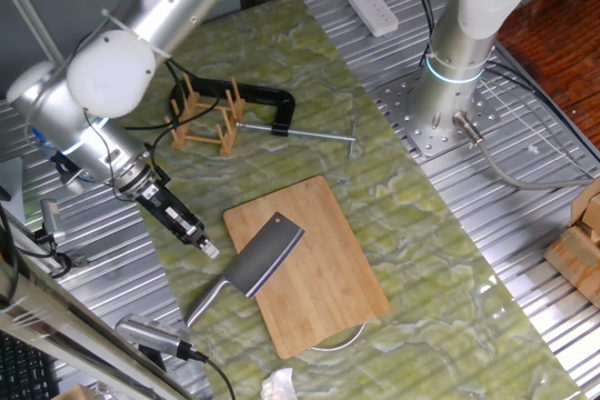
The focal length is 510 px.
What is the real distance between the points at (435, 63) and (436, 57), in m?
0.017
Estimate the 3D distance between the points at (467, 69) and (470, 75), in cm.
2.4
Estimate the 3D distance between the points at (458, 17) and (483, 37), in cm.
7.2
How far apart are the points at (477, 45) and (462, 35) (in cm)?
4.1
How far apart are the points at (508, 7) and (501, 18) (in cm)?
2.8
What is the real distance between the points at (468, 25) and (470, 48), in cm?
6.4
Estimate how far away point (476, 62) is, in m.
1.036
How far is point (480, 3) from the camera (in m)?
0.890
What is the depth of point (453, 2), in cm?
92.9
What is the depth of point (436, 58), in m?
1.057
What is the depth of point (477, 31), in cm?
95.5
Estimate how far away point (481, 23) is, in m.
0.936
